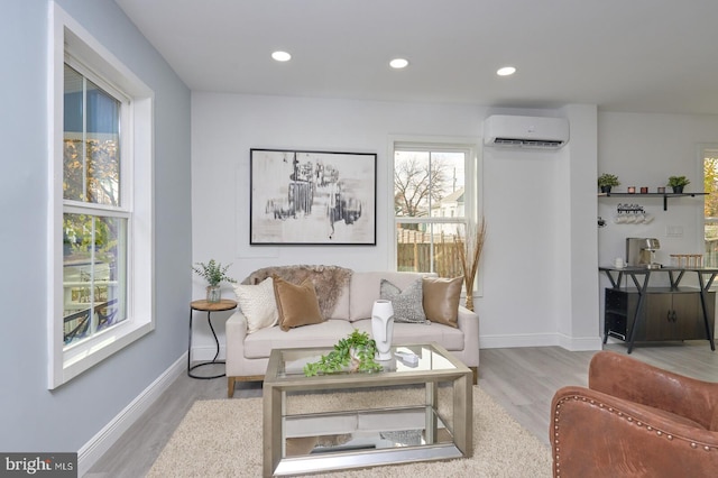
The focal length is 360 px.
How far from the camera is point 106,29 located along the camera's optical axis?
6.94 ft

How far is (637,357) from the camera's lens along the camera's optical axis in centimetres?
368

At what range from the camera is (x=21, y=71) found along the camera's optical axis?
1.49 metres

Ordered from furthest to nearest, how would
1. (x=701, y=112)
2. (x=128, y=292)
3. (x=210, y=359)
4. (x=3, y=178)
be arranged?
(x=701, y=112)
(x=210, y=359)
(x=128, y=292)
(x=3, y=178)

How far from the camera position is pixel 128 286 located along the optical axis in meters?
2.60

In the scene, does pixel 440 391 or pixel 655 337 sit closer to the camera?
pixel 440 391

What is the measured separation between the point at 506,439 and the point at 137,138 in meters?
3.14

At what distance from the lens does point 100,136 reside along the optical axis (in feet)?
7.53

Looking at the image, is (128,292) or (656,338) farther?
(656,338)

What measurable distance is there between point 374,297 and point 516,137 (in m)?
2.23

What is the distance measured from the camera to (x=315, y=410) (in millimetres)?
2479

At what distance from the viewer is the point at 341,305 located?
3361 mm

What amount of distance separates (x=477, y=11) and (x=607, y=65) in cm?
154

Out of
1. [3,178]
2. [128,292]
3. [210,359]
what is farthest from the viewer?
[210,359]

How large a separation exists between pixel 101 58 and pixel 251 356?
2.12 meters

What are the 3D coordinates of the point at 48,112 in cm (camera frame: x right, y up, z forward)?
(-140, 57, 164)

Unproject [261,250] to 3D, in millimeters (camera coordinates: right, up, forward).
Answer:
(-978, -119, 3674)

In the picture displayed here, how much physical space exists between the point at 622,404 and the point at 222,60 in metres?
3.30

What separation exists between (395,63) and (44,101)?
2.35 metres

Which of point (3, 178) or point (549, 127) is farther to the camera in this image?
point (549, 127)

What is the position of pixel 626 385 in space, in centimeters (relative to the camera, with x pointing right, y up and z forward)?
(123, -67, 167)

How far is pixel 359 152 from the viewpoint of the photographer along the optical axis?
379 cm

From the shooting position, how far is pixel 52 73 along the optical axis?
64.7 inches
